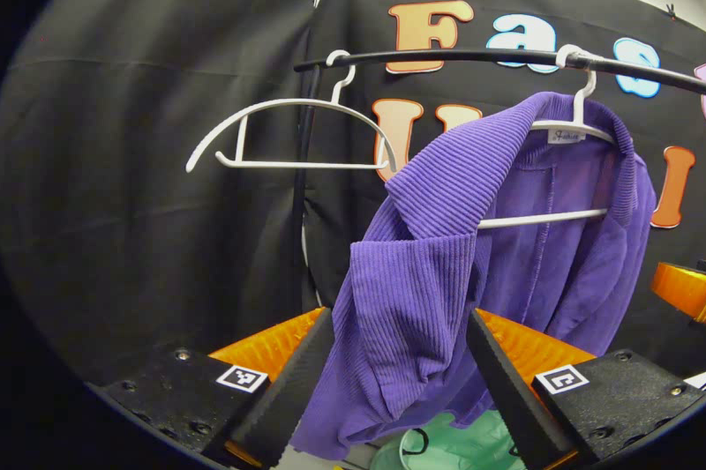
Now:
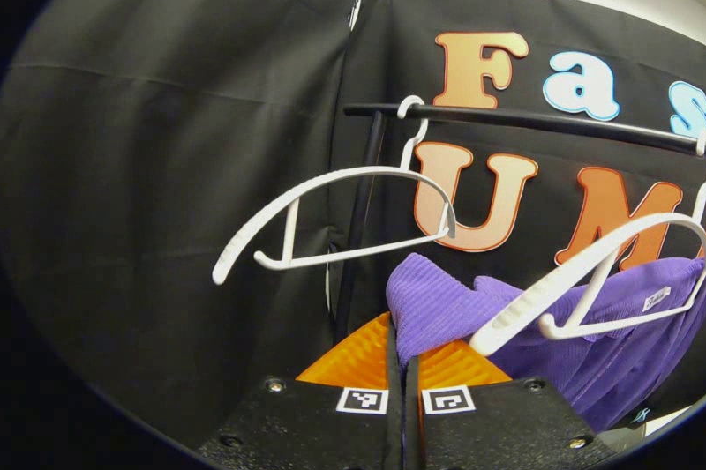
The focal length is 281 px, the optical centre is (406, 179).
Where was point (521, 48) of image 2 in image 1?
[467, 14]
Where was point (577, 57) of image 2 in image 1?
[520, 19]
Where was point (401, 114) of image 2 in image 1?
[329, 63]
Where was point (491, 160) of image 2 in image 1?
[439, 110]
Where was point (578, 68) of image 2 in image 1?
[520, 28]
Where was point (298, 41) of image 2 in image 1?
[265, 22]
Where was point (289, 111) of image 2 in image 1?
[259, 82]
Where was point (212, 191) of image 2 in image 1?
hidden
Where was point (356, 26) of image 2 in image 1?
[319, 5]
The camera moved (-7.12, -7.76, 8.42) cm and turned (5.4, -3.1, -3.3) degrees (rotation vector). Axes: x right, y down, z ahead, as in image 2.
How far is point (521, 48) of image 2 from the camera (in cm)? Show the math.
Match in image 1: (467, 14)
Lens distortion: too large to triangulate
Depth by eye ≈ 69.3 cm
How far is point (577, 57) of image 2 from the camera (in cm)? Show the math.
Match in image 1: (520, 19)
Lens distortion: too large to triangulate
Depth by eye ≈ 63.8 cm
